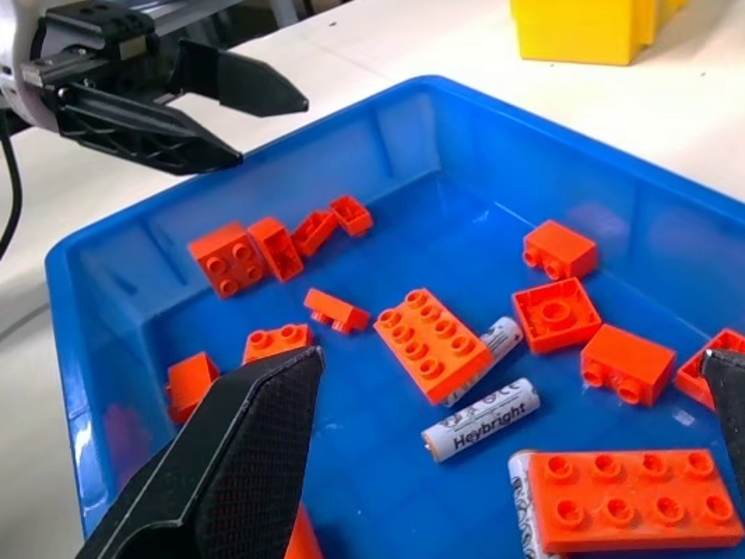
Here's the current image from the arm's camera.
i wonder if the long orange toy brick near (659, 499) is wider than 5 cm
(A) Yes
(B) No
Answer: B
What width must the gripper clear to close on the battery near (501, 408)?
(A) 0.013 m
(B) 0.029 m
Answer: A
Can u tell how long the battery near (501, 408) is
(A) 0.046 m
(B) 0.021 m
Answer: A
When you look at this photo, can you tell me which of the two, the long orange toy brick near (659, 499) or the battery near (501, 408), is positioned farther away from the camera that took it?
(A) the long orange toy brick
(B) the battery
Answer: B
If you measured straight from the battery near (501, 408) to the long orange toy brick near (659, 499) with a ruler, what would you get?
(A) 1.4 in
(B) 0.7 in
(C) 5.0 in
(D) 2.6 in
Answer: D
